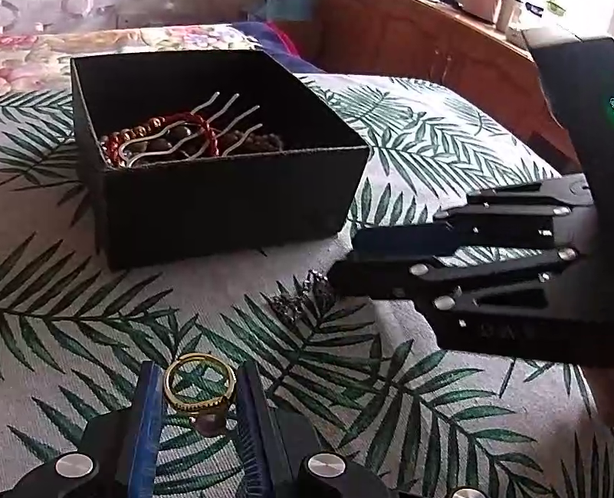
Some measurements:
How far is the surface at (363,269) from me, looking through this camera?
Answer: 20.9 cm
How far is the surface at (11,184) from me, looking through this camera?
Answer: 22.4 cm
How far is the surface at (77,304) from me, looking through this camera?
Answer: 18.1 cm
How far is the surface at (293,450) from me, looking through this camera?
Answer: 8.1 cm
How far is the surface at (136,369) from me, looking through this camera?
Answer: 16.7 cm
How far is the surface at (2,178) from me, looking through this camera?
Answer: 22.6 cm
